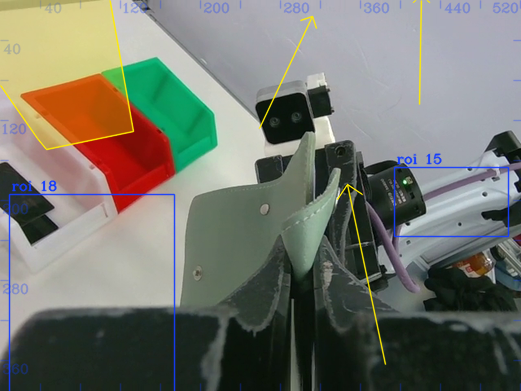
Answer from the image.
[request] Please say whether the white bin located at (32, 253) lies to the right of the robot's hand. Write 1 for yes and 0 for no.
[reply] 0
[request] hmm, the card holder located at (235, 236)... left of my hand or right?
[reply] Left
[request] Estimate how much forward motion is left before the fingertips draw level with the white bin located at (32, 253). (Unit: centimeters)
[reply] About 11.9 centimeters
